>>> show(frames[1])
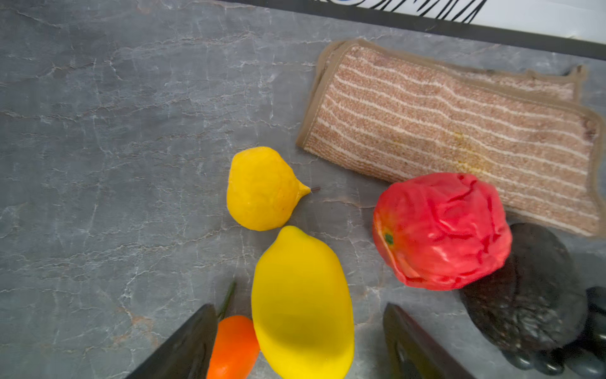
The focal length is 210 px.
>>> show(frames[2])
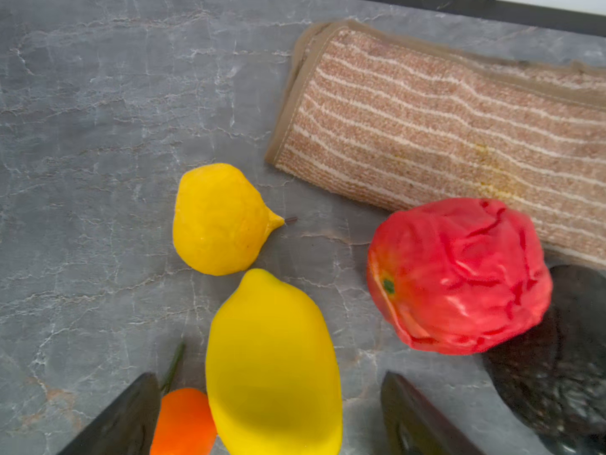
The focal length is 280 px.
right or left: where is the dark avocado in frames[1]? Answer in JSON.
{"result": "right"}
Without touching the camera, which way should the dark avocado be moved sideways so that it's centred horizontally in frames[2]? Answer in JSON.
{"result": "left"}
